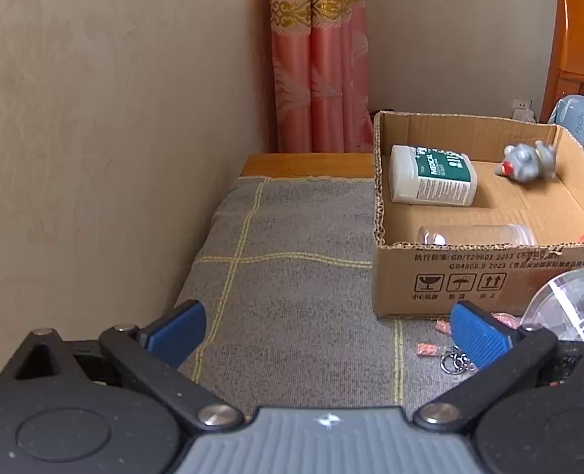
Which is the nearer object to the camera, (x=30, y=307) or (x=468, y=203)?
(x=30, y=307)

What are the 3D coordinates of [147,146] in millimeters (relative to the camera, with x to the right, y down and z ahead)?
(-121, -73, 292)

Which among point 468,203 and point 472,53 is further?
point 472,53

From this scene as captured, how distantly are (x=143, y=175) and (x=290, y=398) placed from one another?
203 millimetres

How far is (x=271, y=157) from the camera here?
0.509 m

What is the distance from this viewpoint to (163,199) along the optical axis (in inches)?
12.66

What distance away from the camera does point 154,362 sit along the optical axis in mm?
82

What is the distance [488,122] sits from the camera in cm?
40.4

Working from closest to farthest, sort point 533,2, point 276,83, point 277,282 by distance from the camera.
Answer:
1. point 277,282
2. point 276,83
3. point 533,2

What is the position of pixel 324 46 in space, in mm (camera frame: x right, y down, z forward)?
(52, -329, 595)

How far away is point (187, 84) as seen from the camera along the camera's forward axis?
0.357 m

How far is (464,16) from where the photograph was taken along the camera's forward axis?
3.448ft

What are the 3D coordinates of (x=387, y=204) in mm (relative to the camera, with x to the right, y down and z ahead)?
(94, -32, 367)

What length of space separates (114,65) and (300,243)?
0.745ft

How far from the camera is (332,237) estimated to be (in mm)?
360

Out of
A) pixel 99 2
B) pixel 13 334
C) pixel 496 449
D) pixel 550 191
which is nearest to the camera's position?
pixel 496 449

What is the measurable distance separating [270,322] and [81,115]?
0.205 meters

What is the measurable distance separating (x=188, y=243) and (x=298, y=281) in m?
0.124

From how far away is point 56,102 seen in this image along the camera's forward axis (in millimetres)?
177

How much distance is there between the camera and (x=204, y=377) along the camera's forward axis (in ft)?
0.859

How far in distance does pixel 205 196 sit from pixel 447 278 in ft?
0.908

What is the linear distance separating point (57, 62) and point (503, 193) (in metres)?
0.432

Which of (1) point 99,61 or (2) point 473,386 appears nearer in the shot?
(2) point 473,386
